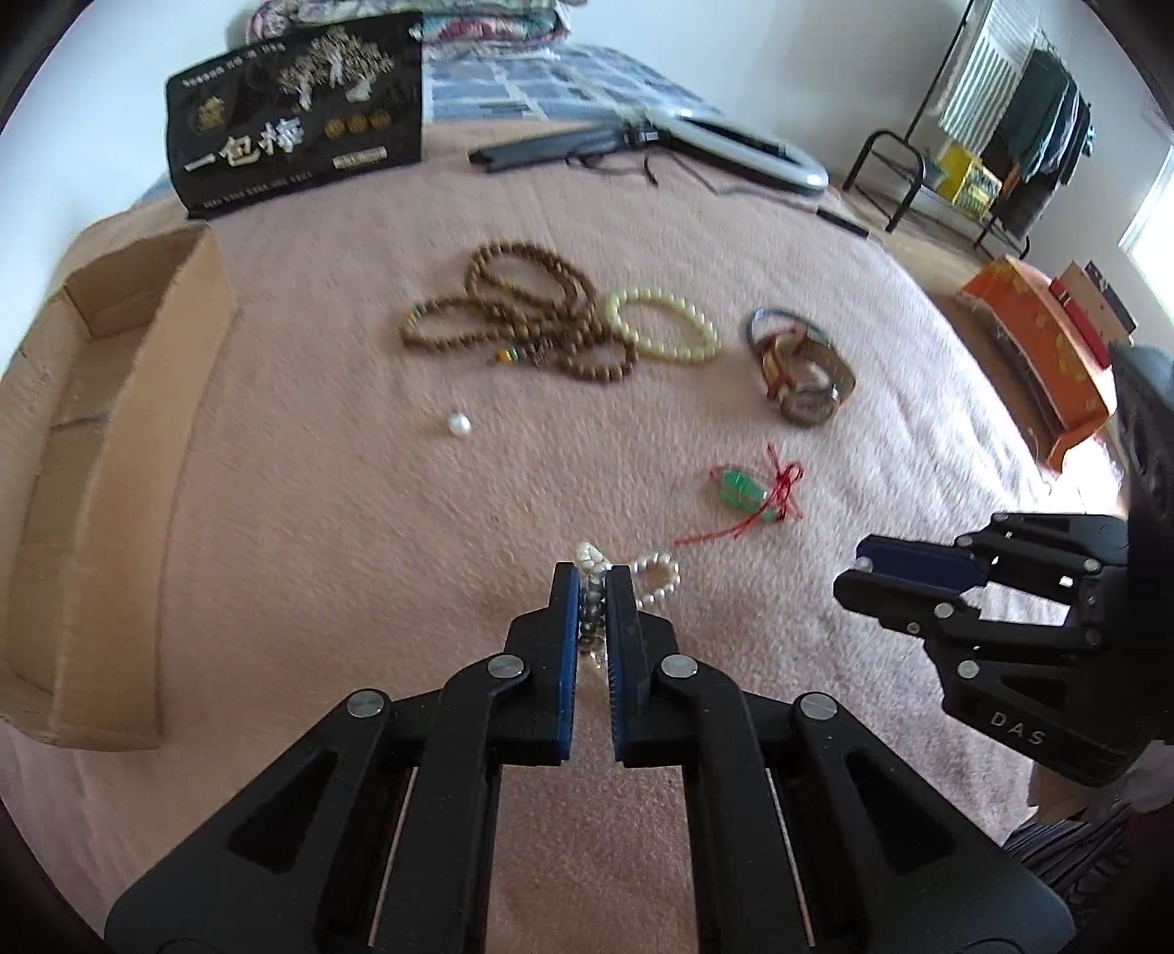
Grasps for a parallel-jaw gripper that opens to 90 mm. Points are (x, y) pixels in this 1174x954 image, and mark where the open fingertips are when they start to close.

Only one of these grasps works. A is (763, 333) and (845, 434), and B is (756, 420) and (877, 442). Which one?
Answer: A

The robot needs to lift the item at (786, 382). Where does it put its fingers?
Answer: [[745, 332], [851, 423]]

